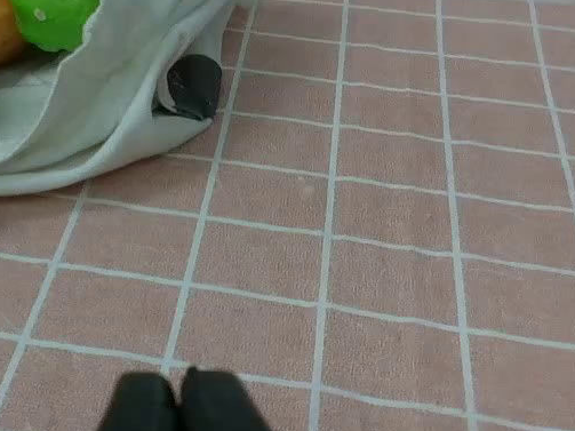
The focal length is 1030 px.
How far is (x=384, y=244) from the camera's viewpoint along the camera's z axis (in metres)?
0.40

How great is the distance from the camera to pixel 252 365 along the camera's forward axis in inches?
13.22

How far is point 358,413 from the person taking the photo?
0.33 m

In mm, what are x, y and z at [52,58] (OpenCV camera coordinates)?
(-107, -72, 462)

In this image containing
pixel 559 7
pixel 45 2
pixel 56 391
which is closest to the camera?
pixel 56 391

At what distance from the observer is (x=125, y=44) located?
0.39 metres

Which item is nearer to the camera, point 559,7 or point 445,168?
point 445,168

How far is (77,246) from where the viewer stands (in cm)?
36.6

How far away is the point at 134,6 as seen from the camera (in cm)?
39.2

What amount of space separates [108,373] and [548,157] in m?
0.23

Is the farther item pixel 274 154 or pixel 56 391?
pixel 274 154

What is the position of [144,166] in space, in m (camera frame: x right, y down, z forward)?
(-0.056, -0.019, 0.409)

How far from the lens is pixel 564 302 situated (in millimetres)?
388

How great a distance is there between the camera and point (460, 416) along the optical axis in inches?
13.21

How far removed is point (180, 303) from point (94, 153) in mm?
74

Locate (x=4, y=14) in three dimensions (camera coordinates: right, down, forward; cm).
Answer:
(-12.2, -8.7, 43.4)

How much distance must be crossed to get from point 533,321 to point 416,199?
71 millimetres

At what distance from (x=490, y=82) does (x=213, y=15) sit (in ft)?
0.47

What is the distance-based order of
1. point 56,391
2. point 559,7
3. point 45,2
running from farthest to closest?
point 559,7 → point 45,2 → point 56,391

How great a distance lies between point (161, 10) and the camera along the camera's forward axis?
0.41 metres

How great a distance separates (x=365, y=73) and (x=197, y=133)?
103 mm

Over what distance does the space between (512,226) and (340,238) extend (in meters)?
0.07
